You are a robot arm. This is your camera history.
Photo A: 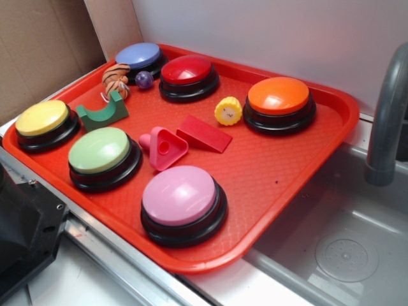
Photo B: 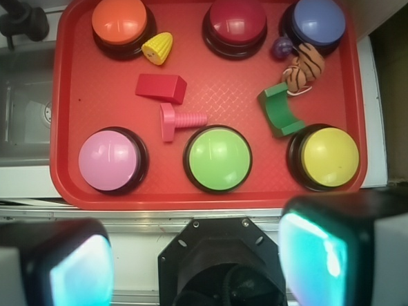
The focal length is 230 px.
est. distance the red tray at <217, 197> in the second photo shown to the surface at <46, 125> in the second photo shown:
259 mm
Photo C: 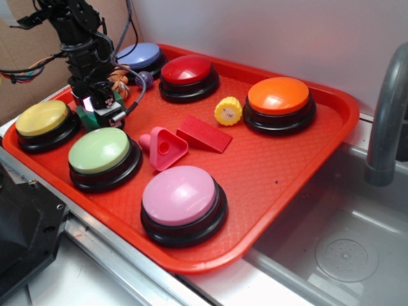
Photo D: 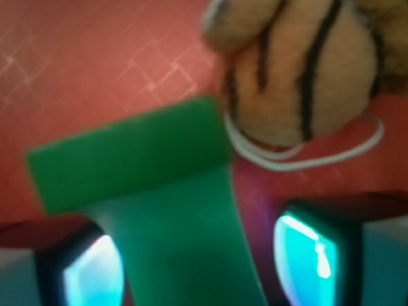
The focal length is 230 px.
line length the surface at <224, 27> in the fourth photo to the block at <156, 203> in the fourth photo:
36 mm
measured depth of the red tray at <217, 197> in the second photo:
299 mm
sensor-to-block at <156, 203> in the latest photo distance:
49 mm
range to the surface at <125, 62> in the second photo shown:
308 mm
